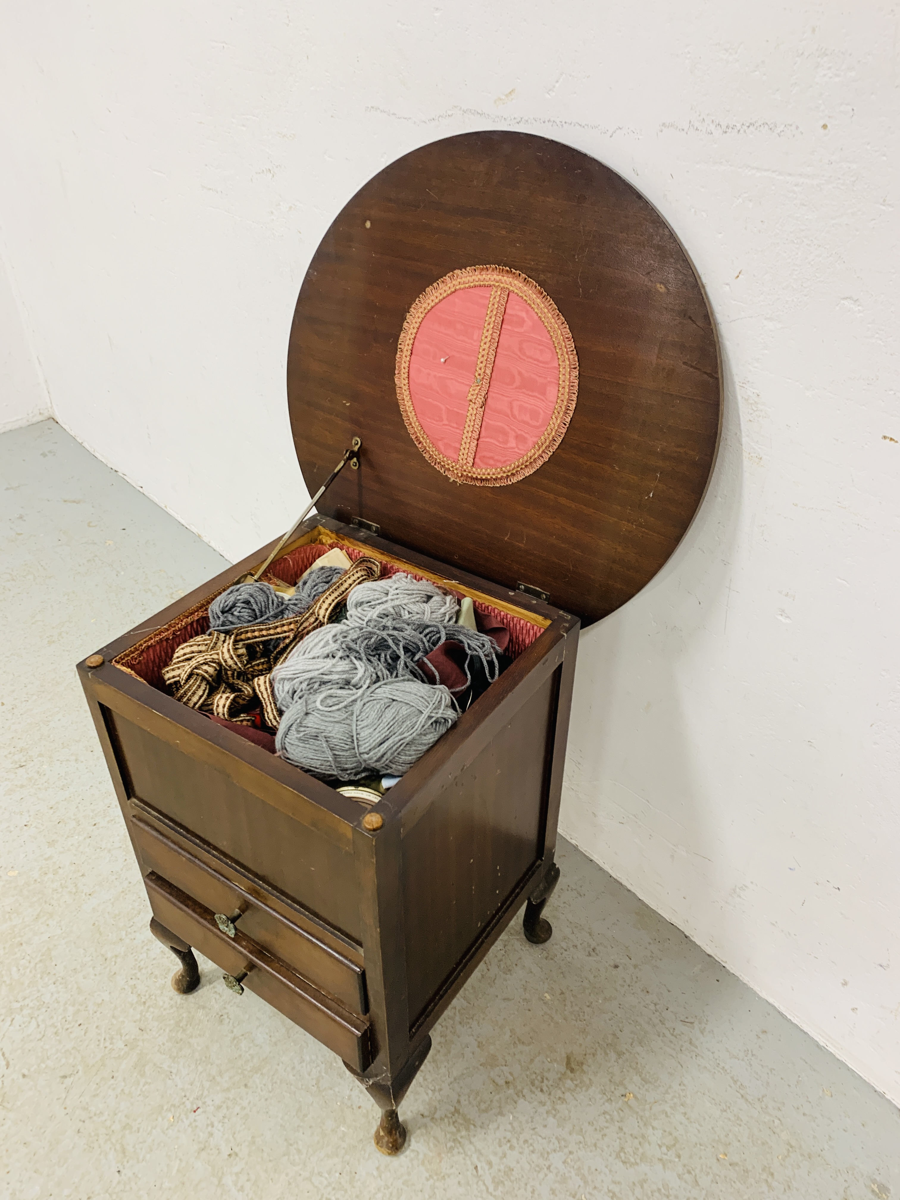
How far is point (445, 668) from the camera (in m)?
1.097
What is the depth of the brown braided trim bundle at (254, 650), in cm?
114.5
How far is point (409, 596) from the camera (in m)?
1.193
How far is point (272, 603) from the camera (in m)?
1.224
